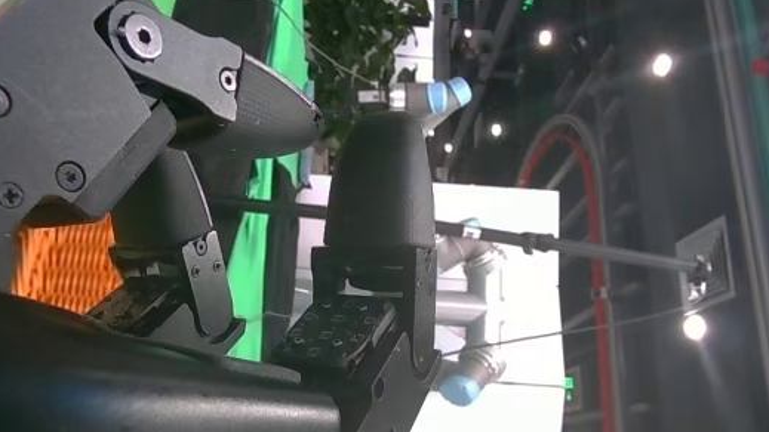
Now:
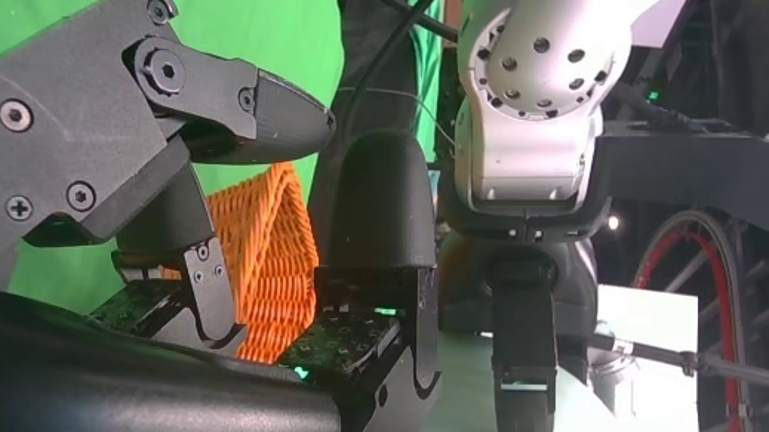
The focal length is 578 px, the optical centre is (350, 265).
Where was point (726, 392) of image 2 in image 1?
[593, 279]
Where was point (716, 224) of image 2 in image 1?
[585, 126]
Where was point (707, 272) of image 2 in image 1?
[578, 172]
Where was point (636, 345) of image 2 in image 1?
[484, 230]
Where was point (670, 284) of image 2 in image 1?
[548, 184]
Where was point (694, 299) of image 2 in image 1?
[556, 193]
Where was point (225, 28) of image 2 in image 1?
out of view
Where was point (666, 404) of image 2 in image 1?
[532, 290]
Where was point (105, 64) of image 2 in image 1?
moved
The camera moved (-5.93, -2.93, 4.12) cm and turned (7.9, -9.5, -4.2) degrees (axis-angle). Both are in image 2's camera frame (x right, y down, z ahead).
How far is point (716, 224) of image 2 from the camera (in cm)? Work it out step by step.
Same point in image 1: (585, 126)
Lens distortion: small
Without the rotation = (585, 126) rotated by (-7.9, 9.5, 4.2) degrees = (707, 222)
Parallax in x = 707 − 716 = -9 px, too small to triangulate
Estimated depth ≈ 396.1 cm
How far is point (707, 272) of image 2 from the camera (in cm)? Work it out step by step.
Same point in image 1: (578, 172)
Lens distortion: small
Without the rotation = (578, 172) rotated by (-7.9, 9.5, 4.2) degrees = (698, 270)
Parallax in x = 698 − 707 = -9 px, too small to triangulate
Estimated depth ≈ 421.0 cm
